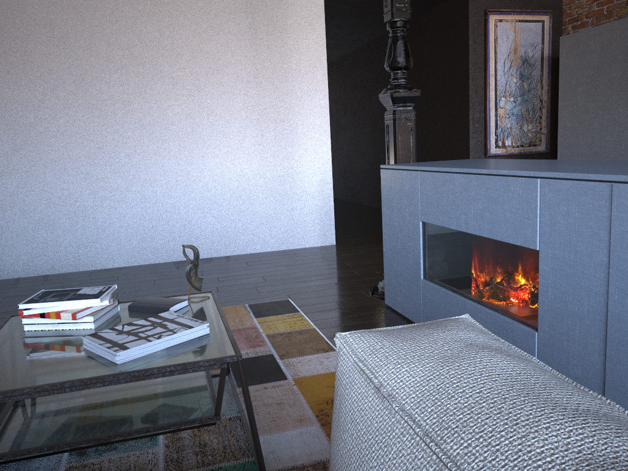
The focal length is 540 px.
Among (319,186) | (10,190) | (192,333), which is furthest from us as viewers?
(319,186)

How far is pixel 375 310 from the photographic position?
3197 millimetres

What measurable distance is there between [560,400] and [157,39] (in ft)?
15.5

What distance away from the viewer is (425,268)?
275cm

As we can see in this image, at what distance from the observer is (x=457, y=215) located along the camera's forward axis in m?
2.36

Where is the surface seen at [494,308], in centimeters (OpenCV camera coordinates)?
(73, 28, 219)

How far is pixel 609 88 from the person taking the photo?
435 cm

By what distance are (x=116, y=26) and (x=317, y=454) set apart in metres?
4.12

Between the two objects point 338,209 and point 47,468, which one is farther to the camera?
point 338,209

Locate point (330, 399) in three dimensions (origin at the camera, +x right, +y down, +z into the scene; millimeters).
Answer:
(62, 613, 2078)

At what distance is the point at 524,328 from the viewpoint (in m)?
1.99

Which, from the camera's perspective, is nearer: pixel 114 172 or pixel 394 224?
pixel 394 224

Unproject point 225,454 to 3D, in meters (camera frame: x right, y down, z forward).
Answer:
(-0.28, 0.69, 1.74)

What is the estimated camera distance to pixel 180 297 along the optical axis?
2.15 metres

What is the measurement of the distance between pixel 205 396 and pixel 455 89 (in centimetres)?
493

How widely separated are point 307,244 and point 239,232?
68 centimetres

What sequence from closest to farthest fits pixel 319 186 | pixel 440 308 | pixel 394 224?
pixel 440 308 < pixel 394 224 < pixel 319 186

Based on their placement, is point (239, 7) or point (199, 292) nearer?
point (199, 292)

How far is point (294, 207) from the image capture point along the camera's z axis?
5215 millimetres

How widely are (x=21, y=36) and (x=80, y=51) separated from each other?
45cm

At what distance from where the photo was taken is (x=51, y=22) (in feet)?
14.5

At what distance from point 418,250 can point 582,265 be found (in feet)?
3.66

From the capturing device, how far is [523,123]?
18.7 ft
